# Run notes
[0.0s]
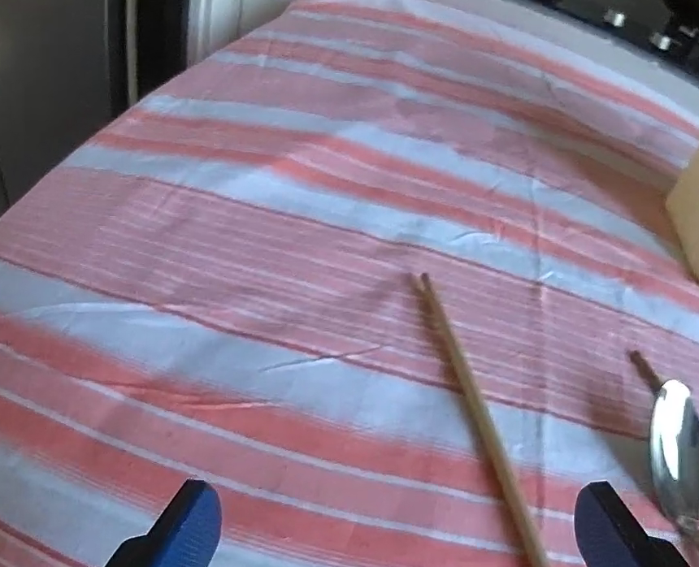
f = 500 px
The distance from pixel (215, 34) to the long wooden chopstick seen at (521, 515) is 76.5 centimetres.
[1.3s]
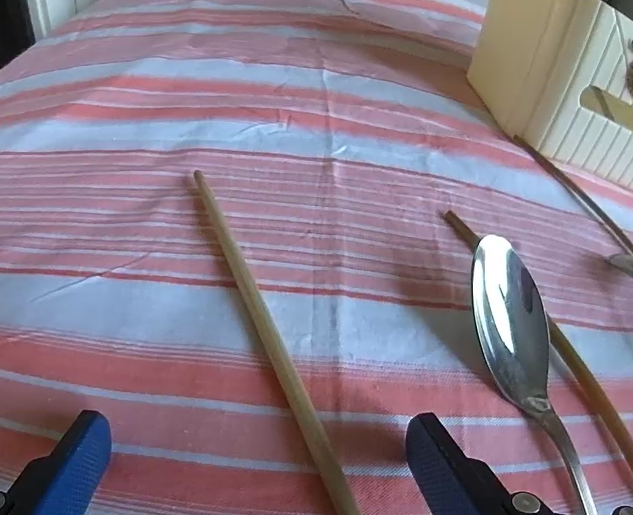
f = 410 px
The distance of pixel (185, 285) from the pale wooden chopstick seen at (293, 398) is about 5.6 centimetres.
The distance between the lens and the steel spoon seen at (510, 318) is 13.8 centimetres.
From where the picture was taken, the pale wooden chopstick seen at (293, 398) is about 12.0 centimetres away.
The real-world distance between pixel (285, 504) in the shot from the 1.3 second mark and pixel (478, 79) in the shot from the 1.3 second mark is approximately 33.1 centimetres.
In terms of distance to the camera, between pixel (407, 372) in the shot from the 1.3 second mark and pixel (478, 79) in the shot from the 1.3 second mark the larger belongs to pixel (478, 79) in the shot from the 1.3 second mark.
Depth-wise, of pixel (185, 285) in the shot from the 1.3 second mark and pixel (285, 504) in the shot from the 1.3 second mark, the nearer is pixel (285, 504) in the shot from the 1.3 second mark.
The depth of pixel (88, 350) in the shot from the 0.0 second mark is 18.3 centimetres.
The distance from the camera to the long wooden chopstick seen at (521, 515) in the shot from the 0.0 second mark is 15.8 centimetres.
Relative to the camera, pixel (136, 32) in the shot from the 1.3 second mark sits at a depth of 31.0 centimetres.
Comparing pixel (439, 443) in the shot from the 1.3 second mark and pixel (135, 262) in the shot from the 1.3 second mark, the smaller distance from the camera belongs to pixel (439, 443) in the shot from the 1.3 second mark.
